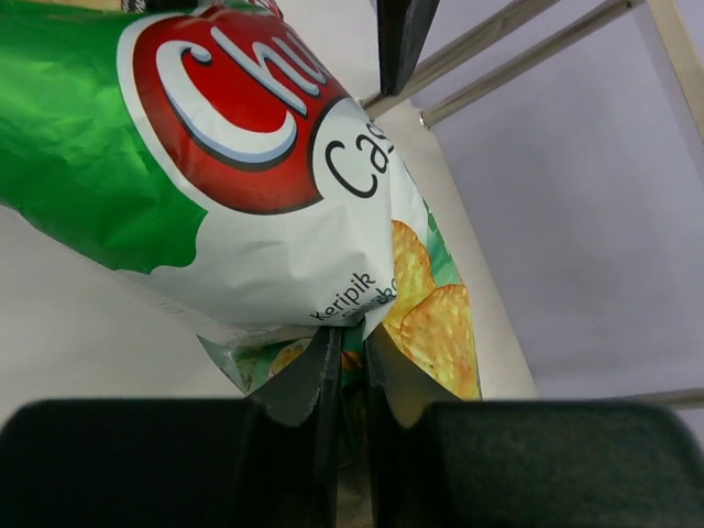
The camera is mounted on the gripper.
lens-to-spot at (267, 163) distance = 103 mm
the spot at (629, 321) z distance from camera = 683 mm
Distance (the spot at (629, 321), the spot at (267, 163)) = 748 mm
